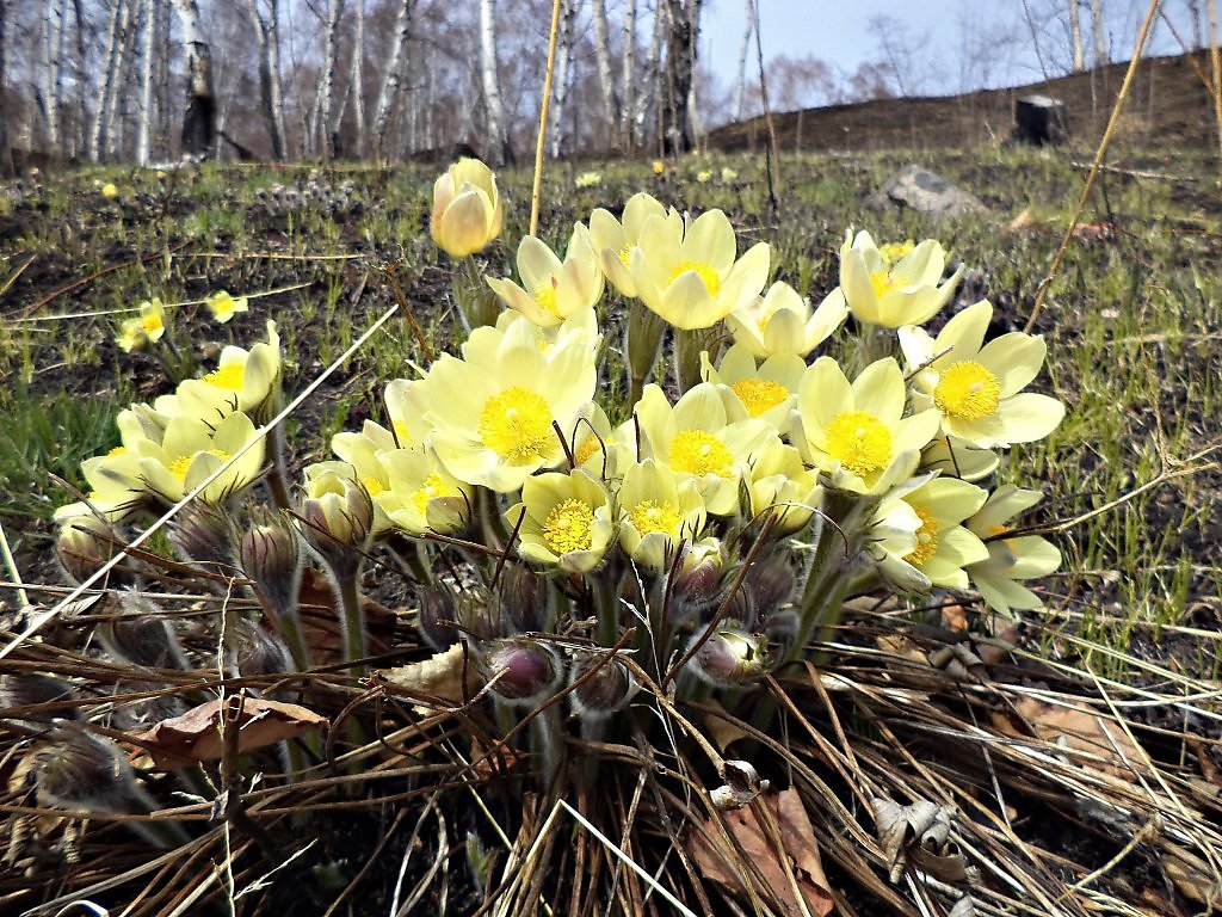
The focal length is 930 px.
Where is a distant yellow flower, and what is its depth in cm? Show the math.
Position in the image: (980, 380)
Opposite edges: (903, 327), (1051, 430)
Size in pixels = √((1051 − 903)² + (430 − 327)²) = 180 px
Actual size ≈ 6.2 cm
Depth = focal length × actual size ÷ size in pixels = 930 × 6.2 ÷ 180 = 32.0 cm
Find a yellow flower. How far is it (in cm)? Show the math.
Position in the image: (508, 404)
Opposite edges: (444, 463), (582, 336)
Size in pixels = √((582 − 444)² + (463 − 336)²) = 188 px
Actual size ≈ 6.0 cm
Depth = focal length × actual size ÷ size in pixels = 930 × 6.0 ÷ 188 = 29.7 cm
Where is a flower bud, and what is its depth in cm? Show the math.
Position in the image: (337, 516)
Opposite edges: (328, 462), (346, 577)
Size in pixels = √((346 − 328)² + (577 − 462)²) = 116 px
Actual size ≈ 3.7 cm
Depth = focal length × actual size ÷ size in pixels = 930 × 3.7 ÷ 116 = 29.7 cm
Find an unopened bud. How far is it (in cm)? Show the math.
Position in the image: (273, 561)
Opposite edges: (264, 516), (284, 614)
Size in pixels = √((284 − 264)² + (614 − 516)²) = 100 px
Actual size ≈ 3.2 cm
Depth = focal length × actual size ÷ size in pixels = 930 × 3.2 ÷ 100 = 29.8 cm
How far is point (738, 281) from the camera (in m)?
0.341
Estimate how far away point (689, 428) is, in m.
0.302
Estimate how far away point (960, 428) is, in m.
0.313
